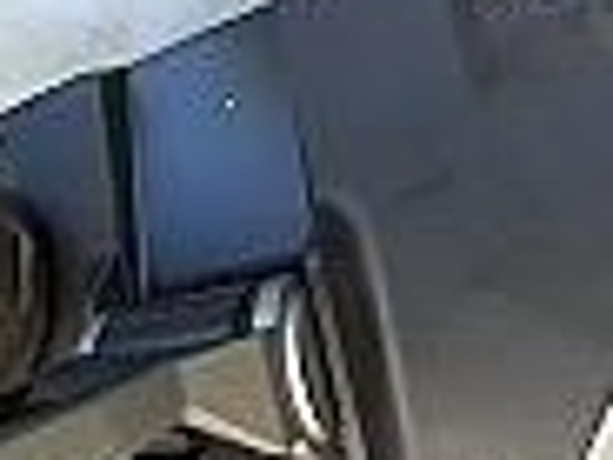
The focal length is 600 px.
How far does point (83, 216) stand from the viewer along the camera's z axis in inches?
22.06

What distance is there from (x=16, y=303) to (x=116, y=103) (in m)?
0.217

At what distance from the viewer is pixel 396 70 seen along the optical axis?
461mm

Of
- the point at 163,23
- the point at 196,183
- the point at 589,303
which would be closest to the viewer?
the point at 589,303

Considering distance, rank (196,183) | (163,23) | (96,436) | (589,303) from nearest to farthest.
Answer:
(96,436), (589,303), (196,183), (163,23)

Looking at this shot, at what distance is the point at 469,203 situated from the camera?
0.441 metres

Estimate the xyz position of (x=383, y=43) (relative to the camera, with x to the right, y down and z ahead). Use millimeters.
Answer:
(55, -140, 464)

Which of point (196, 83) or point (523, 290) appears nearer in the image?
point (523, 290)

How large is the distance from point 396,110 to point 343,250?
4.34 inches

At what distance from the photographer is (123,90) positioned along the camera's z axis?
0.588m

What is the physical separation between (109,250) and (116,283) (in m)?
0.033

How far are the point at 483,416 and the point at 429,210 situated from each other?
144mm

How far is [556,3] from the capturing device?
1.408 ft

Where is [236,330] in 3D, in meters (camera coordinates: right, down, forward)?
(-0.049, 0.069, 0.412)

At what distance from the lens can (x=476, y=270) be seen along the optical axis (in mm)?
436

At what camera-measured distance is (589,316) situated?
1.374 feet

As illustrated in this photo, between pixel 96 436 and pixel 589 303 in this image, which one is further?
pixel 589 303

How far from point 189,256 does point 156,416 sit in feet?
0.910

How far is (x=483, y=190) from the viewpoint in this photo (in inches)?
17.31

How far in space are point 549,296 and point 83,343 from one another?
1.108 feet

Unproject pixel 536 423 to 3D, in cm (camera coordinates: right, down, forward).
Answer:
(14.7, 12.6, 42.1)

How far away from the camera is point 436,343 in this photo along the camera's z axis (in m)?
0.435

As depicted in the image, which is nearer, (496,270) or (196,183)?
(496,270)
